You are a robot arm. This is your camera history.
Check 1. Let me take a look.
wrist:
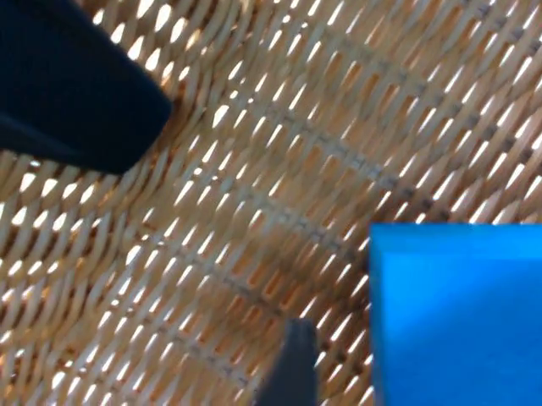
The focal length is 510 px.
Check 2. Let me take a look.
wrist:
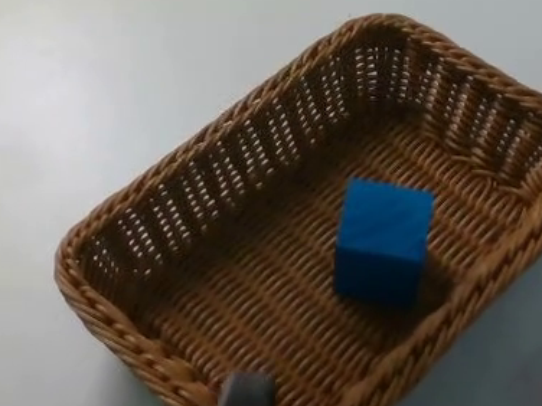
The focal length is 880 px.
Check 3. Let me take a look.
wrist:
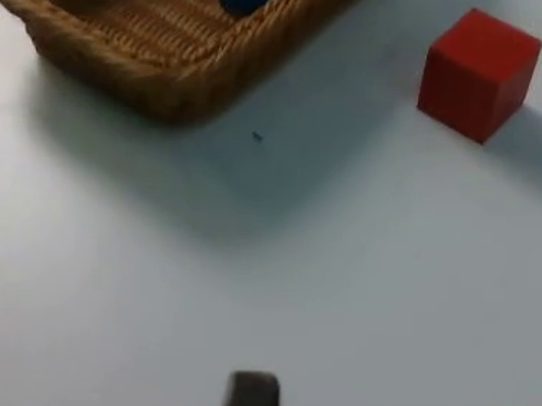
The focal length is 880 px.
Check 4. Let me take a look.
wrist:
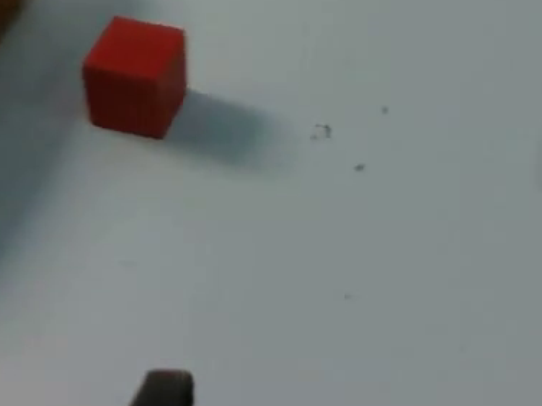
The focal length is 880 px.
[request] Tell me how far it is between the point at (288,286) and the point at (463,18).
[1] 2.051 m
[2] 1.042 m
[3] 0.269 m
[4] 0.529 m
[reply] [3]
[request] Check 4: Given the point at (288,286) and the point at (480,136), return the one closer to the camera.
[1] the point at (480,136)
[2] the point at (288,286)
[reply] [2]
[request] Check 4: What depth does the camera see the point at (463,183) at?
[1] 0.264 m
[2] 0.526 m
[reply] [2]
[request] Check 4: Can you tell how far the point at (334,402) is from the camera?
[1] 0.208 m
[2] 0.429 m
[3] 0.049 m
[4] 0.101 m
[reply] [2]
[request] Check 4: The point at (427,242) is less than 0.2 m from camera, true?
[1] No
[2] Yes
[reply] [1]
